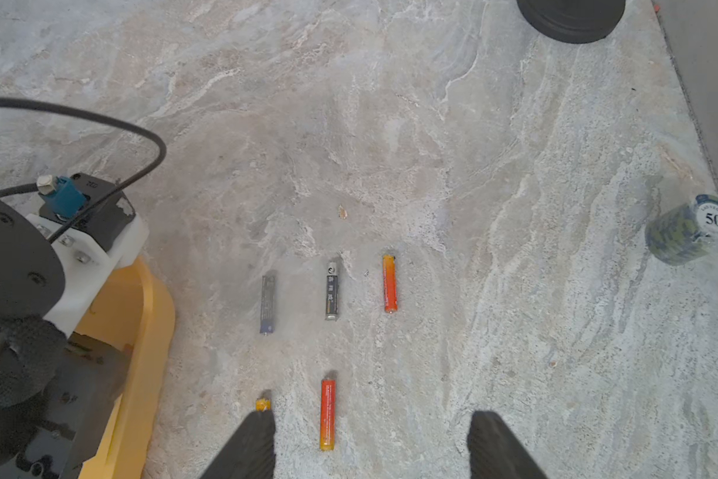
Input: How far do the fingertips need to slide left or right to match up with the orange battery at pixel (x=389, y=260) in millimeters? Answer in a sentence.
Output: Centering the tool tip on the orange battery at pixel (x=389, y=260) calls for a sideways translation of 13 millimetres to the right.
Input: After a 300 millimetres push forward along its pointing axis, is the end effector still shy of the orange battery at pixel (x=389, y=260)?
Output: No
